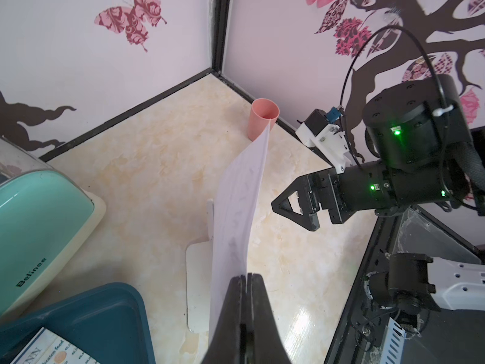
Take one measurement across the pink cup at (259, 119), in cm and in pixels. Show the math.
Real size ≈ 7.1 cm
Edge pixels: (249, 117), (274, 123)
Size in pixels = √((274 - 249)² + (123 - 117)²) = 26 px
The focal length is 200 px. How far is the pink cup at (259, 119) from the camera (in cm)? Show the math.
Distance from the camera = focal length × real size / size in pixels = 200 × 7.1 / 26 = 54.6 cm
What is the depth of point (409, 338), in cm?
43.9
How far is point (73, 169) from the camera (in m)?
0.472
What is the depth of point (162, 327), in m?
0.368
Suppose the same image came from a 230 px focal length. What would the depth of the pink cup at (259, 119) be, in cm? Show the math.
Distance from the camera = focal length × real size / size in pixels = 230 × 7.1 / 26 = 62.8 cm
